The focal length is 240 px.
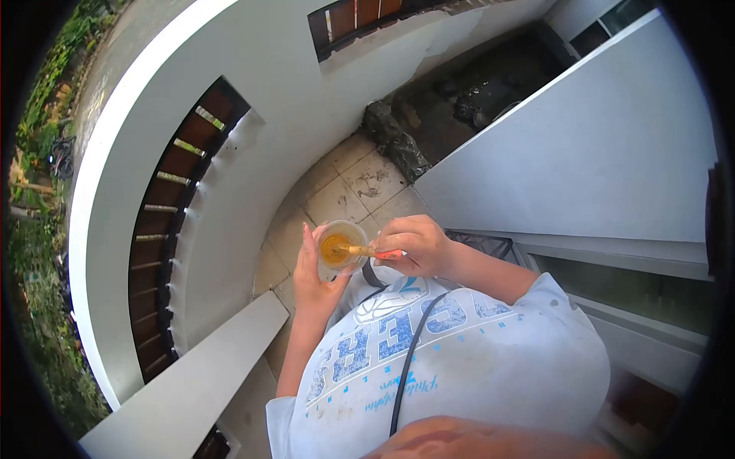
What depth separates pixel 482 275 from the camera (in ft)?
1.10

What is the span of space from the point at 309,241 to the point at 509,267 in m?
0.33

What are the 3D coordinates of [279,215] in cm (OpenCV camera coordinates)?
(-59.5, -5.5, 155.6)

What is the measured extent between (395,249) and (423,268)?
72 mm

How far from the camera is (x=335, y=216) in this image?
1.51 meters

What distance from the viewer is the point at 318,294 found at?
13.53 inches

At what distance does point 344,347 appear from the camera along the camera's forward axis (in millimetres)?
284

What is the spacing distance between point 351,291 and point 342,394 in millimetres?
257

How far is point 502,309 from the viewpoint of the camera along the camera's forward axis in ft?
0.75

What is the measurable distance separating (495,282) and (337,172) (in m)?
1.35

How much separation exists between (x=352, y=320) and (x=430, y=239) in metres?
0.17

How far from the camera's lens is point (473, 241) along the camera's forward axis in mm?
1159

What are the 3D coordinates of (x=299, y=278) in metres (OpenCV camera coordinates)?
(-0.098, 0.083, 0.339)

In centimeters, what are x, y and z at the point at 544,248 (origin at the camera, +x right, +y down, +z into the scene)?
(71.4, 10.2, 73.5)

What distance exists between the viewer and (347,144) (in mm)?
1585

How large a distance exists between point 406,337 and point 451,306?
6.8 centimetres

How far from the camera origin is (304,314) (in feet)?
1.14

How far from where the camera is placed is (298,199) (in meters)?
1.53
